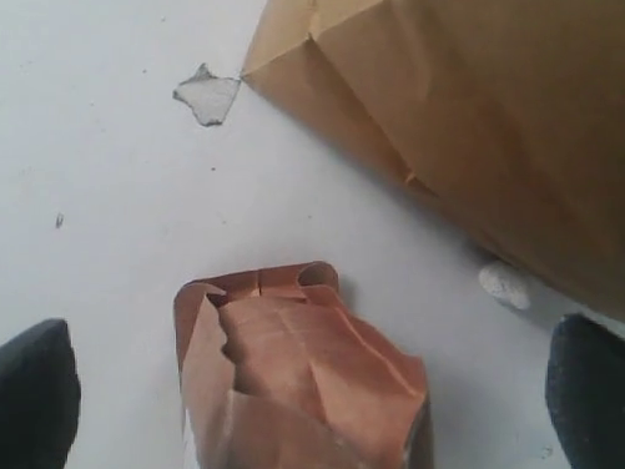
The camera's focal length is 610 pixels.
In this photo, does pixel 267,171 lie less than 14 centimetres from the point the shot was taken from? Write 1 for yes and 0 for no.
0
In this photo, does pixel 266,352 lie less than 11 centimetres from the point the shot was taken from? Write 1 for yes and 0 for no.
0
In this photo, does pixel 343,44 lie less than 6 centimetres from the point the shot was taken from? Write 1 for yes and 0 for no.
0
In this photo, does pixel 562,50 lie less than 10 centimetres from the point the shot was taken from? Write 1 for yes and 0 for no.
1
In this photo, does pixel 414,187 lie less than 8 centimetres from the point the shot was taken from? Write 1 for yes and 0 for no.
0
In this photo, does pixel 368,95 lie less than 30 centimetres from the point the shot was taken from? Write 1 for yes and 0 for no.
1
